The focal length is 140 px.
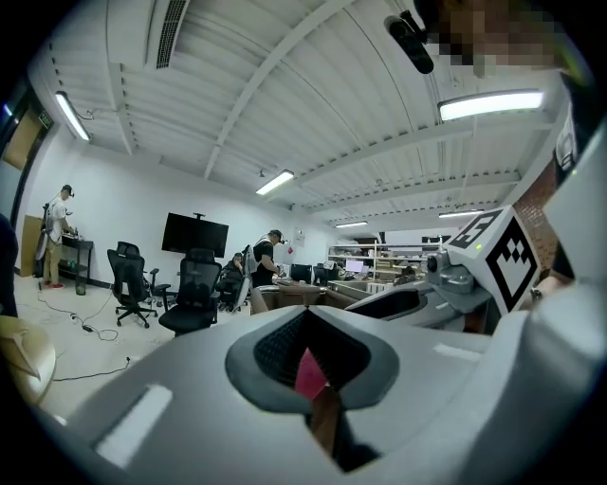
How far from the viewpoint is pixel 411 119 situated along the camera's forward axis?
147.1 cm

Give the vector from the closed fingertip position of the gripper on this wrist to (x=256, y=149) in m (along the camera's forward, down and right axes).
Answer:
(2.305, -1.634, -0.907)

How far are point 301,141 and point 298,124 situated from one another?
0.33 m

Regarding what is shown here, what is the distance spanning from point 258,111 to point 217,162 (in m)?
1.61

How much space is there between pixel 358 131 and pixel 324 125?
528mm

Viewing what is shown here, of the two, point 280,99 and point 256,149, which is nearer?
point 280,99

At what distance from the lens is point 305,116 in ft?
5.87

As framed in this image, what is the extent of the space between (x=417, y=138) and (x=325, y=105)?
4.789 ft

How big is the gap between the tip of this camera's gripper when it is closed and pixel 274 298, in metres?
0.47

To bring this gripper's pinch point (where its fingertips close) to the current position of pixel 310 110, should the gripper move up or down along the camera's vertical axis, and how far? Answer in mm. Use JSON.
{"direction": "up", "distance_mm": 1806}

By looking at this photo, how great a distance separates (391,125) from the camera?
166.6 cm

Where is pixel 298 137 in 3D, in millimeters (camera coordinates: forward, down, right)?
(2152, -1595, -100)

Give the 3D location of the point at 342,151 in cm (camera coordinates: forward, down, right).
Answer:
(231.4, -145.9, 68.8)

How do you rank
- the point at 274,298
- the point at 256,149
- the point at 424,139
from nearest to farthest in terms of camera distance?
the point at 274,298
the point at 424,139
the point at 256,149

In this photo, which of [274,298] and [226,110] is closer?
[274,298]

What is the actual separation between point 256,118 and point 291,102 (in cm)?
61.5

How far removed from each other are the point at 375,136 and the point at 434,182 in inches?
79.19

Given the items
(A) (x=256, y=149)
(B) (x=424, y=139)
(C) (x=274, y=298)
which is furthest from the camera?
(A) (x=256, y=149)

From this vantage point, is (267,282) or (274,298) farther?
(267,282)

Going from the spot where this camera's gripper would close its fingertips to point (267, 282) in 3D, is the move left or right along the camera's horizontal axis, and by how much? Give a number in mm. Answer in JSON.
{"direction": "left", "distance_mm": 419}

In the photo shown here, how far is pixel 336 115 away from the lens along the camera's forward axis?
1.71m

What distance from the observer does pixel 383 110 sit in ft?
4.86

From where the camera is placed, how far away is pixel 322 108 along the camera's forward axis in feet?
5.37

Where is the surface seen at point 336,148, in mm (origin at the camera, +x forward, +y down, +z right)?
(2278, -1486, 561)

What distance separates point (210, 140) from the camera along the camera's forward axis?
6.887 feet

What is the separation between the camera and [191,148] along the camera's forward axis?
221.3cm

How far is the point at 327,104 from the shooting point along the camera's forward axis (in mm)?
1576
